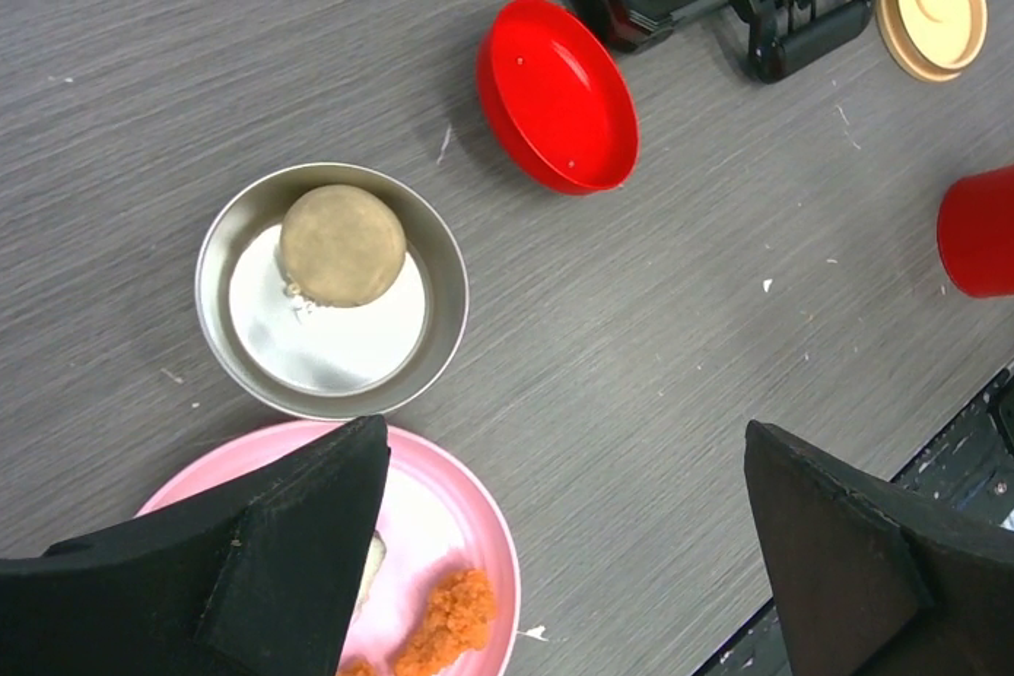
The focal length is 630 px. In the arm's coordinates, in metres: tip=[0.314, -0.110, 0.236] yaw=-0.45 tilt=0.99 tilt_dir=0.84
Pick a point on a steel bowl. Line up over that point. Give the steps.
Steel bowl: at (254, 210)
Spot straight below the gripper: (419, 408)
Error right in the image ≈ -0.082 m
Error up in the image ≈ 0.091 m
Image right, in the arm's axes = (cos(yaw), sin(yaw)) = (cos(-0.45), sin(-0.45)) = (0.900, -0.435)
Image up, in the arm's axes = (-sin(yaw), cos(yaw)) = (0.435, 0.900)
Move = error right * image right + error up * image up = -0.082 * (0.900, -0.435) + 0.091 * (0.435, 0.900) = (-0.034, 0.118) m
Target = tip + move = (0.314, -0.110) + (-0.034, 0.118) = (0.280, 0.008) m
Length of the move = sqrt((-0.034)^2 + 0.118^2) = 0.123 m
Already lined up (within 0.02 m)? 0.123 >= 0.02, so no
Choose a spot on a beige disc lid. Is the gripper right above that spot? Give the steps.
Beige disc lid: at (340, 237)
Spot straight below the gripper: (419, 408)
Error right in the image ≈ -0.045 m
Error up in the image ≈ 0.082 m
Image right, in the arm's axes = (cos(yaw), sin(yaw)) = (cos(-0.45), sin(-0.45)) = (0.900, -0.435)
Image up, in the arm's axes = (-sin(yaw), cos(yaw)) = (0.435, 0.900)
Move = error right * image right + error up * image up = -0.045 * (0.900, -0.435) + 0.082 * (0.435, 0.900) = (-0.005, 0.093) m
Target = tip + move = (0.314, -0.110) + (-0.005, 0.093) = (0.309, -0.017) m
Length of the move = sqrt((-0.005)^2 + 0.093^2) = 0.093 m
Lined up (within 0.02 m)? 0.093 >= 0.02, so no
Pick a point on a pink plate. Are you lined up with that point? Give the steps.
Pink plate: at (444, 529)
Spot straight below the gripper: (419, 408)
Error right in the image ≈ 0.013 m
Error up in the image ≈ -0.067 m
Image right, in the arm's axes = (cos(yaw), sin(yaw)) = (cos(-0.45), sin(-0.45)) = (0.900, -0.435)
Image up, in the arm's axes = (-sin(yaw), cos(yaw)) = (0.435, 0.900)
Move = error right * image right + error up * image up = 0.013 * (0.900, -0.435) + (-0.067) * (0.435, 0.900) = (-0.017, -0.066) m
Target = tip + move = (0.314, -0.110) + (-0.017, -0.066) = (0.297, -0.176) m
Length of the move = sqrt((-0.017)^2 + (-0.066)^2) = 0.068 m
Lined up (within 0.02 m)? 0.068 >= 0.02, so no
